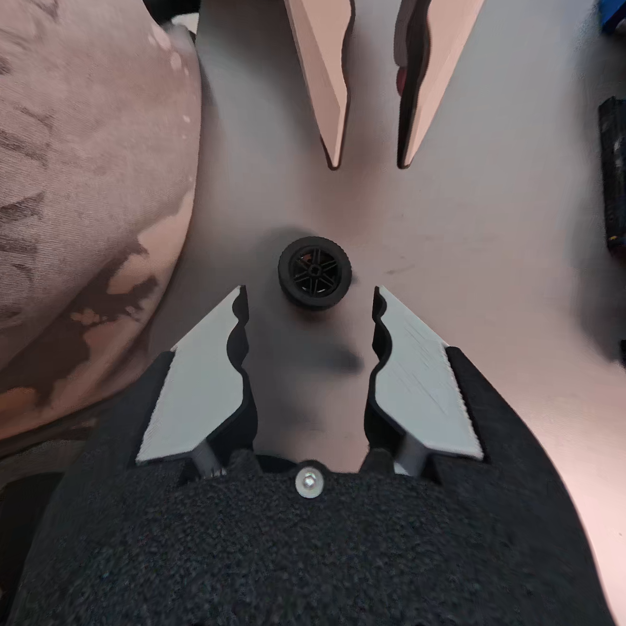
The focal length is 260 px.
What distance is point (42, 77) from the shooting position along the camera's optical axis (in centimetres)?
10.5

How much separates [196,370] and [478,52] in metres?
0.265

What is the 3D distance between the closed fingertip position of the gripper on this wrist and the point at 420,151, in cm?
11.8

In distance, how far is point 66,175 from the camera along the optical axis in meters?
0.112

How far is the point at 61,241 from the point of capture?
112 mm

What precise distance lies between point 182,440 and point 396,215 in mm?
165

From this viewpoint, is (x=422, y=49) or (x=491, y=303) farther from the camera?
(x=491, y=303)

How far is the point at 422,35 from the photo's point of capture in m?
0.101

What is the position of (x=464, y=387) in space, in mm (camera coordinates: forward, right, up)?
(77, 44, -22)

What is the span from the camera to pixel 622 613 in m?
0.142

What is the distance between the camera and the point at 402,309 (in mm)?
112

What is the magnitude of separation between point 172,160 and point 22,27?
0.203 feet

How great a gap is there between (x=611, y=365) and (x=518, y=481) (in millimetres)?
167

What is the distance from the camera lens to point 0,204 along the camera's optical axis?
9.8cm

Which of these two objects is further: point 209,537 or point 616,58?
point 616,58

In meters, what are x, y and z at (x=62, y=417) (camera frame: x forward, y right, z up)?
(0.168, -0.160, -0.067)

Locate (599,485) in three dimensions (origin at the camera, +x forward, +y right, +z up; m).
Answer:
(0.149, 0.162, -0.098)

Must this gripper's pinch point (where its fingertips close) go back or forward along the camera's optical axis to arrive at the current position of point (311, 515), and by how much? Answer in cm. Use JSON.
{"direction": "back", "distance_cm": 10.5}

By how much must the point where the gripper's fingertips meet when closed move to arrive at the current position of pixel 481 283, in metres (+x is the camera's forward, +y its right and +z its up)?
(0.010, 0.104, 0.004)

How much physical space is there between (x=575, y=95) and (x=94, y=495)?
30.8cm

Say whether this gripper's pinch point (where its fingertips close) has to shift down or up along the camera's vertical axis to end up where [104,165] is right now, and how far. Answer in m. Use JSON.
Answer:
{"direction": "up", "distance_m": 0.054}

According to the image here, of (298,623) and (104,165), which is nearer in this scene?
(298,623)

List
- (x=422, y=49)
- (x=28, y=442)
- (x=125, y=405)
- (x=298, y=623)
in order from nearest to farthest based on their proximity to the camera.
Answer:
(x=298, y=623) < (x=125, y=405) < (x=422, y=49) < (x=28, y=442)

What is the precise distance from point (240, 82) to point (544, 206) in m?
0.218

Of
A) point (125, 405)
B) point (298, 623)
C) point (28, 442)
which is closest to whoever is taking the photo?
point (298, 623)

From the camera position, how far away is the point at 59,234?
112 mm

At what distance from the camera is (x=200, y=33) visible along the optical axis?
0.610 feet
